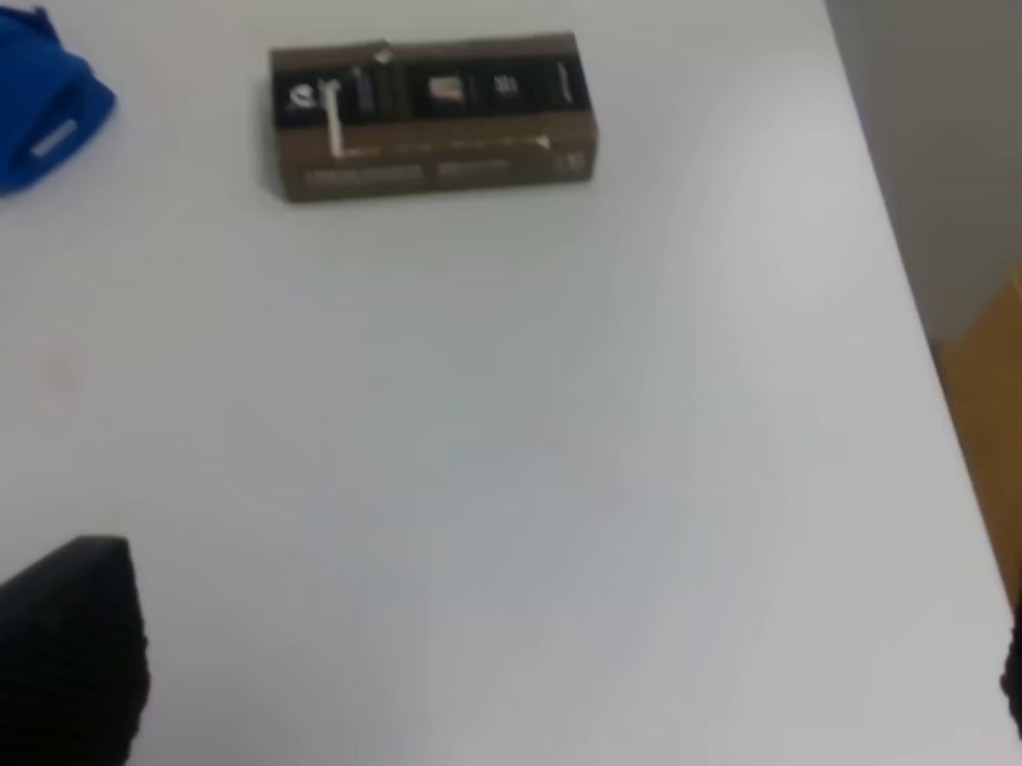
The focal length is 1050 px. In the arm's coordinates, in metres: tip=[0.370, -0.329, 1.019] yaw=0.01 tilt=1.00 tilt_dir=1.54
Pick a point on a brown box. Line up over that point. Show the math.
Brown box: at (379, 118)
Where the gripper would land: below the image
Offset right in the image ≈ -0.070 m
Offset up in the image ≈ 0.318 m
Image right, in the arm's axes = (cos(yaw), sin(yaw)) = (cos(0.01), sin(0.01)) = (1.000, 0.010)
Image up, in the arm's axes = (-sin(yaw), cos(yaw)) = (-0.010, 1.000)
Move = offset right × image right + offset up × image up = -0.070 × (1.000, 0.010) + 0.318 × (-0.010, 1.000) = (-0.073, 0.317) m
New position = tip + move = (0.370, -0.329) + (-0.073, 0.317) = (0.297, -0.012) m
Length of the move = √((-0.073)² + 0.317²) = 0.325 m
Lined up before moving (within 0.02 m)? 0.325 ≥ 0.02, so no
